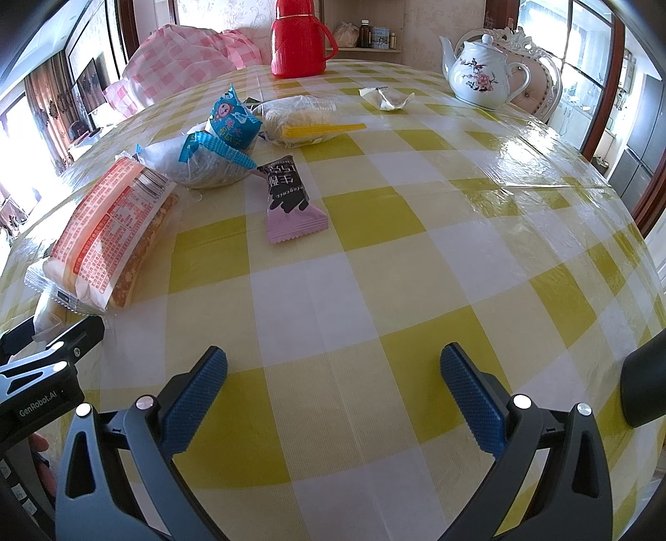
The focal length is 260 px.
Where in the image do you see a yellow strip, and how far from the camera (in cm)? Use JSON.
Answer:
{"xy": [316, 130], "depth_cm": 20.6}

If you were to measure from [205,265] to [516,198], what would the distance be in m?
0.265

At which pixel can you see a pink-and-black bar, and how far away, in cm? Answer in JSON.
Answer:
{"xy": [291, 204], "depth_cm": 15.3}

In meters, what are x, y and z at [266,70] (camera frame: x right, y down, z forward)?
(-0.208, -0.624, 0.573)

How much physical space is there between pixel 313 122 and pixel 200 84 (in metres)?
0.787

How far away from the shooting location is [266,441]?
3.59 inches

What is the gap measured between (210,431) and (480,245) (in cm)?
19.2

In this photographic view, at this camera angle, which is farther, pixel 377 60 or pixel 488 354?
pixel 377 60

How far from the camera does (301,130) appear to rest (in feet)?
0.652

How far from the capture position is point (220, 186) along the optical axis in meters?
0.193

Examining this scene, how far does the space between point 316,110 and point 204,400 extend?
9.10 inches

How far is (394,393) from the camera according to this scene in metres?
0.104

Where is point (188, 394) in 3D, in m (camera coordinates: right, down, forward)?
(-0.051, 0.042, 0.072)

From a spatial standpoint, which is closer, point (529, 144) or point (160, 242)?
point (160, 242)

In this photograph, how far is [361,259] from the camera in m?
0.147

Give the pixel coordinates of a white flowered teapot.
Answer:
(483, 75)

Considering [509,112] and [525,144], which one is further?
[509,112]

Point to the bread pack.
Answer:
(108,232)

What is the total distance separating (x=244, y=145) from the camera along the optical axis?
0.202 m

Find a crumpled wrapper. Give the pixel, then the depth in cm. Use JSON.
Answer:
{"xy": [386, 97], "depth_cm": 28.7}

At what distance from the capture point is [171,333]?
0.120 m

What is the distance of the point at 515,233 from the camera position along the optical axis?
16.2cm

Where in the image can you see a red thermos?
(298, 40)
